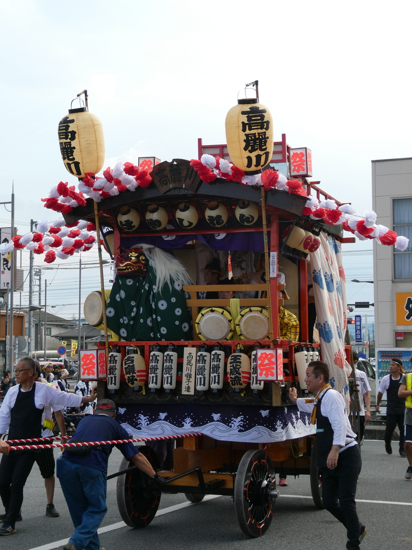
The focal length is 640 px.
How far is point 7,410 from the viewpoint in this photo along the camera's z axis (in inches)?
275

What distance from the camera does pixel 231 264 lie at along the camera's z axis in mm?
8227

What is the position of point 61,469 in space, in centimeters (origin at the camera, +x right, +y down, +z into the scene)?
(-122, 164, 537)

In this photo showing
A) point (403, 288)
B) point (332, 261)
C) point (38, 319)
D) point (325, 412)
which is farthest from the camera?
point (38, 319)

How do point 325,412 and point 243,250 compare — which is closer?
point 325,412

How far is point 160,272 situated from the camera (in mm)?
7676

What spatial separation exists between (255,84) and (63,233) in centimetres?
331

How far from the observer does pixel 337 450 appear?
5.44 m

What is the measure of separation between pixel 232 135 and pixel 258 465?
11.6ft

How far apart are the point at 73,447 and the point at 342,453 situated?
7.67 feet

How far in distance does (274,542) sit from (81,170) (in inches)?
184

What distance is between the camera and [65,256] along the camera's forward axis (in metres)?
9.05

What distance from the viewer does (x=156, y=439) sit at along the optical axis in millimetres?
6934

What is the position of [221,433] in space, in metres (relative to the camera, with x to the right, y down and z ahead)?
(0.17, 1.74, 7.00)

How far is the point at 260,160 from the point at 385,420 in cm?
1179

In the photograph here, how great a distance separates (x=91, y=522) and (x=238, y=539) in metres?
1.76

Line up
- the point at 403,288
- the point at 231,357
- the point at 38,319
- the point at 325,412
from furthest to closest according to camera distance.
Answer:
the point at 38,319
the point at 403,288
the point at 231,357
the point at 325,412

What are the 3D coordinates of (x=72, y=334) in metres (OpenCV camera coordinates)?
(-16.61, 7.41, 79.25)

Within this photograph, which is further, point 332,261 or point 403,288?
point 403,288

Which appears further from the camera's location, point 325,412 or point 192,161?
point 192,161

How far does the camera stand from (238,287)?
24.6ft

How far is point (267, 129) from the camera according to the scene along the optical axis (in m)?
6.94

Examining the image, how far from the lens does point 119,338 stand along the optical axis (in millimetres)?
7875
